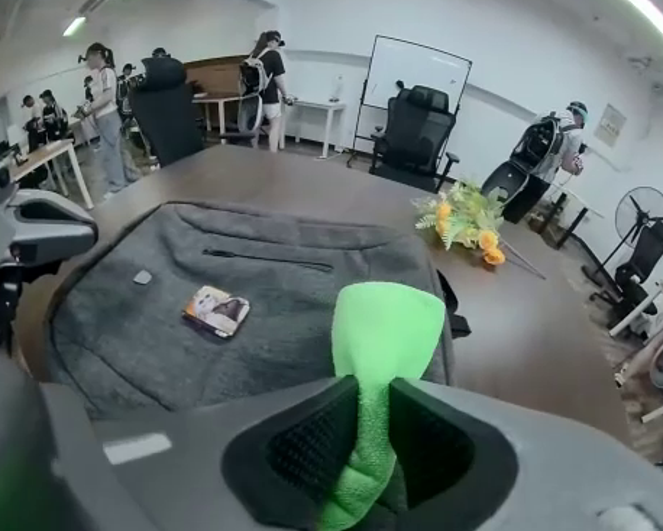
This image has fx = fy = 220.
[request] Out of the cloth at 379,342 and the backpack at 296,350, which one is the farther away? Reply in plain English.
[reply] From the camera's viewpoint, the farther of the cloth at 379,342 and the backpack at 296,350 is the backpack.
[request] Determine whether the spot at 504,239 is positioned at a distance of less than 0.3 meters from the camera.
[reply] No.
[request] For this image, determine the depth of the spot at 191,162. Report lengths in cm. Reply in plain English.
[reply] The spot at 191,162 lies at roughly 61 centimeters from the camera.
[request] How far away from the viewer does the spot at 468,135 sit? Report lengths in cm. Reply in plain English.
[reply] The distance from the camera to the spot at 468,135 is 238 centimeters.
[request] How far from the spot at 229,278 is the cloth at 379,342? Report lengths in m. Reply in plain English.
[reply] Measured point to point, the cloth at 379,342 and the spot at 229,278 are 0.19 meters apart.
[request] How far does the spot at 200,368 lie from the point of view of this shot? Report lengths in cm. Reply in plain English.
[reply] The camera sees the spot at 200,368 at a depth of 17 centimeters.
